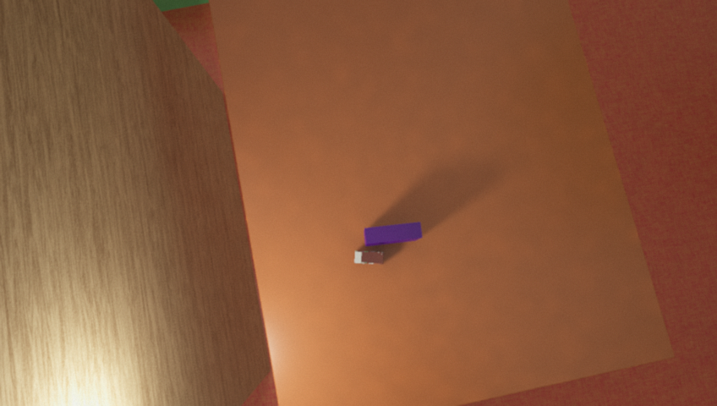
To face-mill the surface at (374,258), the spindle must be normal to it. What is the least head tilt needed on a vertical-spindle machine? Approx. 0°
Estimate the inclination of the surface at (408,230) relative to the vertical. Approx. 90°
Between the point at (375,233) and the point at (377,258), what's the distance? Approx. 0.08 metres
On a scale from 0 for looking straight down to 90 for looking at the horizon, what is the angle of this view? Approx. 8°
